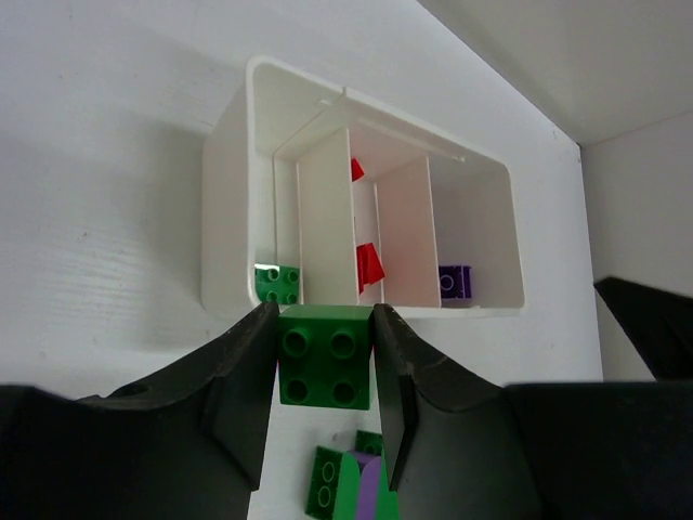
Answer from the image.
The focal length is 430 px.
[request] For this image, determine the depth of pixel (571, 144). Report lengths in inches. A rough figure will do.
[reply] 30 in from the camera.
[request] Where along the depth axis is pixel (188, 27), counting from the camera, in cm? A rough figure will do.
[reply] Pixel (188, 27) sits about 30 cm away.
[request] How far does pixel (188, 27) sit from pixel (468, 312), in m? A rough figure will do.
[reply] roughly 0.29 m
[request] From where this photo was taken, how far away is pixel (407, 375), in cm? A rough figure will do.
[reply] The camera is 8 cm from pixel (407, 375).
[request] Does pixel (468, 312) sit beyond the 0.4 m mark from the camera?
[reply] no
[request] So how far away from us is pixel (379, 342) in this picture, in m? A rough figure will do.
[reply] 0.12 m.
